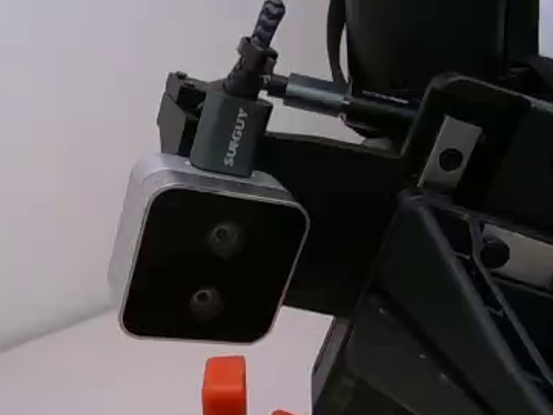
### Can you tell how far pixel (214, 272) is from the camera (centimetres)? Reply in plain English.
The camera sees pixel (214, 272) at a depth of 14.1 cm.

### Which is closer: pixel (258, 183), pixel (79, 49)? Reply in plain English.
Of pixel (79, 49) and pixel (258, 183), the one nearer the lens is pixel (258, 183).

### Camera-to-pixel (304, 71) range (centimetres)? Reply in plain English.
From the lens, pixel (304, 71) is about 89.3 cm away.

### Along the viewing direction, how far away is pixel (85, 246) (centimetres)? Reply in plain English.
The range from the camera to pixel (85, 246) is 86.4 cm.

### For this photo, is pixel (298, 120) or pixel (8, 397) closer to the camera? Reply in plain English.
Of pixel (298, 120) and pixel (8, 397), the camera is closer to pixel (8, 397).

